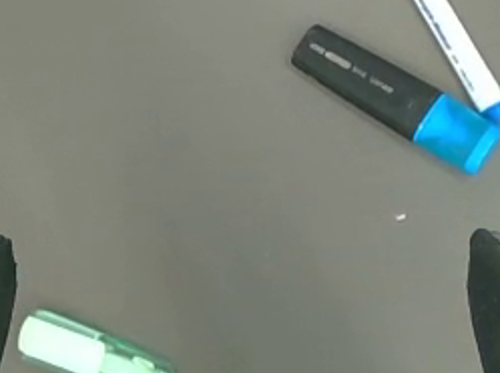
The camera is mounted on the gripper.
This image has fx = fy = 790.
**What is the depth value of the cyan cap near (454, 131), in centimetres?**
About 35.5 cm from the camera.

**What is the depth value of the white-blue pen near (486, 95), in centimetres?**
About 36.1 cm from the camera.

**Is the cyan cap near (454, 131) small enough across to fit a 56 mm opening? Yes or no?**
Yes

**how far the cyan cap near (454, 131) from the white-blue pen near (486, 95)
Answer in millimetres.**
Looks like 25 mm.

